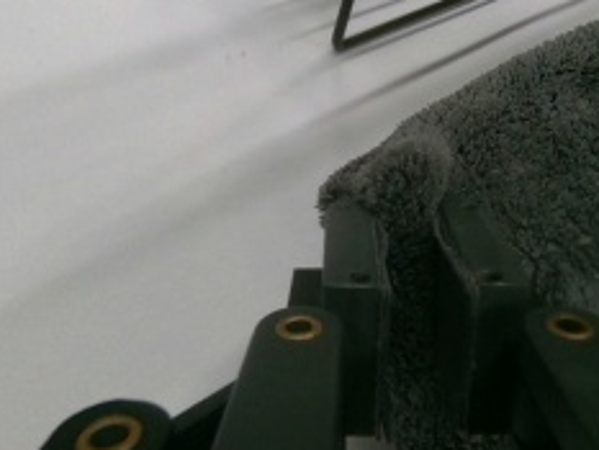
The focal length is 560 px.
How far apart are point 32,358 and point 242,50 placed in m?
0.127

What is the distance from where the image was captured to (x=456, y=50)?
0.234 meters

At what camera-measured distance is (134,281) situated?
6.11 inches

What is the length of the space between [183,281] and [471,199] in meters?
0.085

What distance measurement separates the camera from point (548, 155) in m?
0.113

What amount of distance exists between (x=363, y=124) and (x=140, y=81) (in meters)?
0.079

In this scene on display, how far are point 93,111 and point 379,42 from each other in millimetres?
115

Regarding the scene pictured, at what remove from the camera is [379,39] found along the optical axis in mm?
228

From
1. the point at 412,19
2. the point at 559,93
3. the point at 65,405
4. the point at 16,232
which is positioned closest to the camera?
the point at 559,93

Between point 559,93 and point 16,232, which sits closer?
point 559,93

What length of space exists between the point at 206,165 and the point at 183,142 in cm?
1.2

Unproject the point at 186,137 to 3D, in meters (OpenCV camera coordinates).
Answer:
(-0.036, -0.028, 0.184)

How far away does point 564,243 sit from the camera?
0.118m

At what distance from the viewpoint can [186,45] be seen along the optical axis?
20.5cm

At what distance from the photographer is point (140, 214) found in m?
0.166

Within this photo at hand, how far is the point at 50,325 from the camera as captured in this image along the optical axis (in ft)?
0.478

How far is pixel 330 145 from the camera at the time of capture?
19.3cm

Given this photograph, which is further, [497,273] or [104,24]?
[104,24]

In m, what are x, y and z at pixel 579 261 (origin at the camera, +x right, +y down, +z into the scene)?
(0.063, 0.008, 0.121)

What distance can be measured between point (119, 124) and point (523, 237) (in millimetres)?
129

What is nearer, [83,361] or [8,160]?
[83,361]

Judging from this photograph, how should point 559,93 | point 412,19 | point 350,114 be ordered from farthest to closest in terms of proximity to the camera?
point 412,19 → point 350,114 → point 559,93

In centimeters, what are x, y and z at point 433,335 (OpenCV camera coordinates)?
(2.3, 1.9, 9.5)
